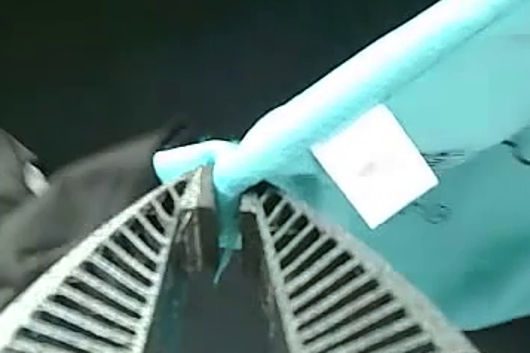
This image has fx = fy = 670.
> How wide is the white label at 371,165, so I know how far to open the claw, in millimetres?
16 millimetres
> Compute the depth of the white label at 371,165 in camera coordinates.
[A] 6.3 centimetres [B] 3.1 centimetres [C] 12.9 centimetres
[C]
